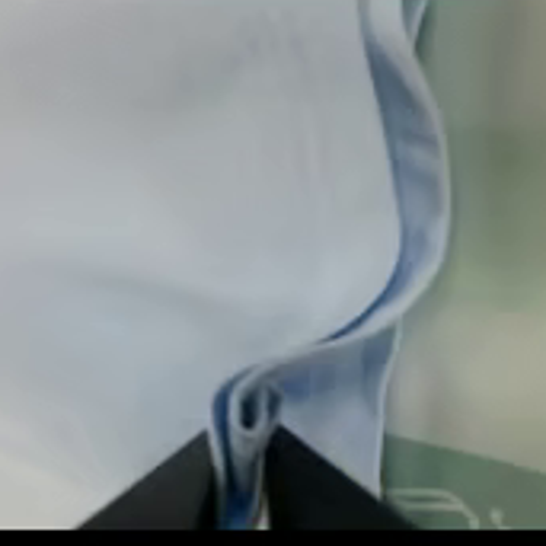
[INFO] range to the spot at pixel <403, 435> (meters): 0.209
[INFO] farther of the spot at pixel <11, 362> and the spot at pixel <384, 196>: spot at pixel <11, 362>
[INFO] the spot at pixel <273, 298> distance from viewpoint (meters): 0.216
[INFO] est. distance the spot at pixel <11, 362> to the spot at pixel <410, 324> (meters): 0.166
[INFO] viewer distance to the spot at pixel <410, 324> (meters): 0.195
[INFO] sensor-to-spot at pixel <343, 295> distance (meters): 0.204
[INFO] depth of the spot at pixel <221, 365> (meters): 0.235
